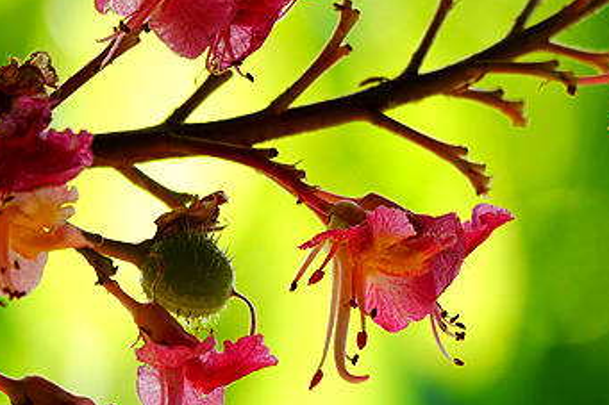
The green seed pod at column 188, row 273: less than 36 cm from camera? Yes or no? yes
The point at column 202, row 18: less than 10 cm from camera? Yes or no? no
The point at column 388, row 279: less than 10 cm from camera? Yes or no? no
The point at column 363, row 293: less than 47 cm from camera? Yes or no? yes
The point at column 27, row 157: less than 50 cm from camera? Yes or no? yes
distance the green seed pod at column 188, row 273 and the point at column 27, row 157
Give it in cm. 2.9 cm
